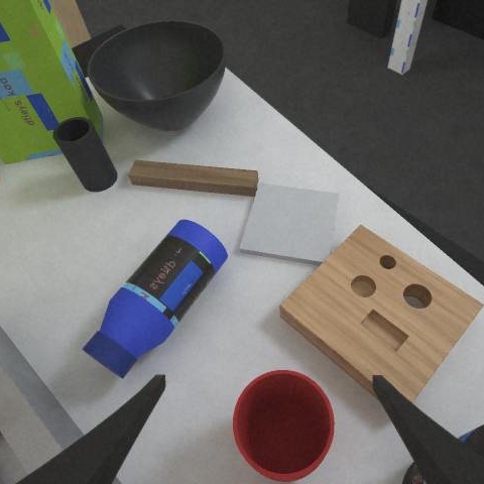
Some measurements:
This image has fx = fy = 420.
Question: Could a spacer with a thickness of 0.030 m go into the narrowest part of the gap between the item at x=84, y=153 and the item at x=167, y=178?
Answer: No.

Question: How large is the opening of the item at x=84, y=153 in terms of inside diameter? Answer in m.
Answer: 0.025

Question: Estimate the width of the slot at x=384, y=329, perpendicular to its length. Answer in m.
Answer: 0.014

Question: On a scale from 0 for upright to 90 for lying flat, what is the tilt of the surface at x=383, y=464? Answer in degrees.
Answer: 90

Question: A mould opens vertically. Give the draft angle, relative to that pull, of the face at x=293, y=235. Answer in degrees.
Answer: 90

